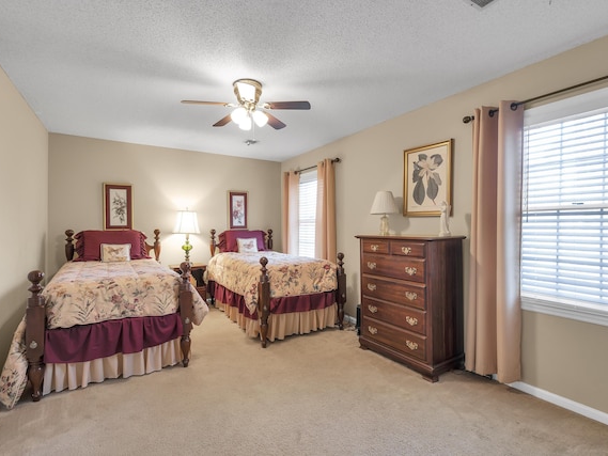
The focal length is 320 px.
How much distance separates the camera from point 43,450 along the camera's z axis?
1.87 m

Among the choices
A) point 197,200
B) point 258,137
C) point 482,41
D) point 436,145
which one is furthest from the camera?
point 197,200

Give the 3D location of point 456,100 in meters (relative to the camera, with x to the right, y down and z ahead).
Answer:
(1.45, -1.20, 3.02)

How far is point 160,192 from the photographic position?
510 centimetres

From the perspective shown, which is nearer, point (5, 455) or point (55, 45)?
point (5, 455)

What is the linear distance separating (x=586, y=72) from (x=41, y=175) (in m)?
5.40

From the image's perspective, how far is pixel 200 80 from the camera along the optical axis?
2.75 metres

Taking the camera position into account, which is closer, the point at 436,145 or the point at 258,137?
the point at 436,145

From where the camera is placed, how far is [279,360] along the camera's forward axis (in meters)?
3.08

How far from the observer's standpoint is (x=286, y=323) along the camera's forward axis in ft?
12.0

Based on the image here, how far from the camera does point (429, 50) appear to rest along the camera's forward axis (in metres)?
2.30

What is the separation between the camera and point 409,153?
11.5 feet

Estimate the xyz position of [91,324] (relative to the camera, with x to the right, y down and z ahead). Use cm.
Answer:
(-169, 77, 258)

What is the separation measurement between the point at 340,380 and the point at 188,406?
46.6 inches

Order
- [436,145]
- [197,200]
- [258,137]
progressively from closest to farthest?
1. [436,145]
2. [258,137]
3. [197,200]

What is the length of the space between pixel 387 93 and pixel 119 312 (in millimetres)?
3079

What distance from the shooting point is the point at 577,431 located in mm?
1983

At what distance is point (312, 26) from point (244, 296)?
2.81m

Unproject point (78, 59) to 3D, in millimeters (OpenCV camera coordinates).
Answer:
(-1690, -1267, 2433)

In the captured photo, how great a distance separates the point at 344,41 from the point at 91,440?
299cm

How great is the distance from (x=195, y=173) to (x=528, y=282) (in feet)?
15.7

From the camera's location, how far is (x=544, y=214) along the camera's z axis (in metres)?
2.41

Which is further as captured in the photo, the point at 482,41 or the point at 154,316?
the point at 154,316
